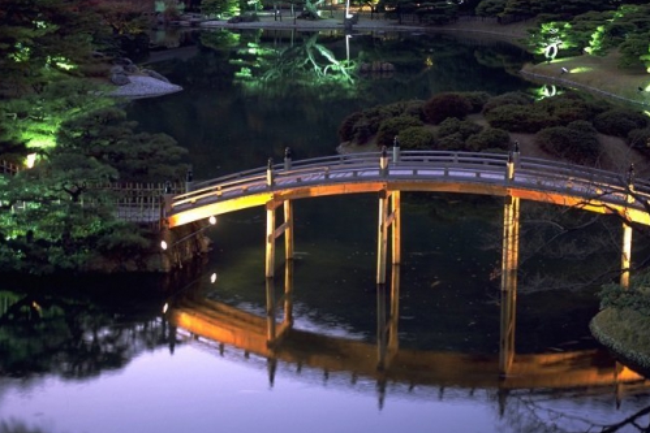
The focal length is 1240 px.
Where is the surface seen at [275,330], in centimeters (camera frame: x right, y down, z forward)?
(-123, 285, 3085)

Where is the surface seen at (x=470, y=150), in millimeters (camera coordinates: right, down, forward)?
(5398, -2458, 45761)

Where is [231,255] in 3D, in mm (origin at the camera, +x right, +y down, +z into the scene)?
(-2758, 1149, 36539)

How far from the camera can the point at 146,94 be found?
65.9 m

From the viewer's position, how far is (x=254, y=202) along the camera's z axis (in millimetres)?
34008

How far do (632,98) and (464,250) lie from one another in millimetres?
30620

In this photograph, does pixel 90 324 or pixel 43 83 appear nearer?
pixel 90 324

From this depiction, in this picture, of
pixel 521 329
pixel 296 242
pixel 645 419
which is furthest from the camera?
pixel 296 242

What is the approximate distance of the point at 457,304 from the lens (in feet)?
106

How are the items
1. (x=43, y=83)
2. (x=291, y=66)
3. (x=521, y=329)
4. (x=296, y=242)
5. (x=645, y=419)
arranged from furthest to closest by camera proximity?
(x=291, y=66) → (x=43, y=83) → (x=296, y=242) → (x=521, y=329) → (x=645, y=419)

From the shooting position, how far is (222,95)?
219 ft

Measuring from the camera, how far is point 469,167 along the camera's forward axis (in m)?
33.7

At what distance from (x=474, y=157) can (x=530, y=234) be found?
3153 millimetres

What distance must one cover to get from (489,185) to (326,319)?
18.4 feet

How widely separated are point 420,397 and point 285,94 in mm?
42483

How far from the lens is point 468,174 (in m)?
33.5

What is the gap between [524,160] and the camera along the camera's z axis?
3489cm

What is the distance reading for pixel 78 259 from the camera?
33955 mm

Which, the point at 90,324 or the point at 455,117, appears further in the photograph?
the point at 455,117

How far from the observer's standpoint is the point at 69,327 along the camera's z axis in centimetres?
3099

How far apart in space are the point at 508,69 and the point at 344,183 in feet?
152

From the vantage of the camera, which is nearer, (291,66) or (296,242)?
(296,242)

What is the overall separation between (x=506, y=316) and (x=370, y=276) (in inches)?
184
